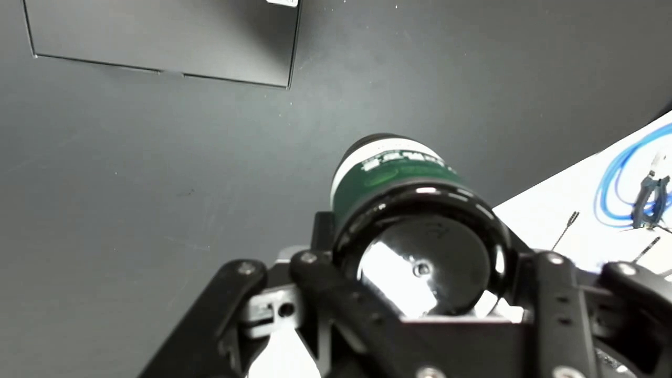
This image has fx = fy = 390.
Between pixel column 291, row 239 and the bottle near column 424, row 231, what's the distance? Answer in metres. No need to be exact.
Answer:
~0.43 m
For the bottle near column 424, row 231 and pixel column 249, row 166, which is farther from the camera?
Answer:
Pixel column 249, row 166
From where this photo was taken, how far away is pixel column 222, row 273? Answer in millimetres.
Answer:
~111 mm
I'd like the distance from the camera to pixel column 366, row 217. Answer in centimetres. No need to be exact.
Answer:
~13 cm
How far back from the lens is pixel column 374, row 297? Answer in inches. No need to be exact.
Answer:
~4 in
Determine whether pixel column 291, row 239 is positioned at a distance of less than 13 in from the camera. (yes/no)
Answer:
No
